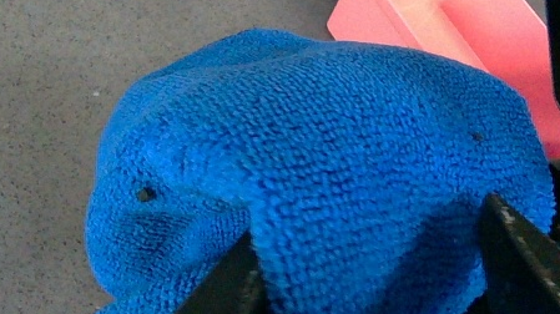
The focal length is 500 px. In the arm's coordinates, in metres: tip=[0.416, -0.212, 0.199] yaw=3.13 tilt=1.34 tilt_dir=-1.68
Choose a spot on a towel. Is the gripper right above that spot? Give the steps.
Towel: pixel (313, 140)
Going straight down, the gripper lands at: (381, 213)
Error right in the image ≈ -0.021 m
Error up in the image ≈ 0.001 m
Image right, in the arm's axes = (cos(yaw), sin(yaw)) = (cos(3.13), sin(3.13)) = (-1.000, 0.012)
Image up, in the arm's axes = (-sin(yaw), cos(yaw)) = (-0.012, -1.000)
Move = error right × image right + error up × image up = -0.021 × (-1.000, 0.012) + 0.001 × (-0.012, -1.000) = (0.021, -0.001) m
New position = tip + move = (0.416, -0.212) + (0.021, -0.001) = (0.437, -0.213) m
Distance to move = √(0.021² + (-0.001)²) = 0.021 m
Lined up (within 0.02 m)? 0.021 ≥ 0.02, so no
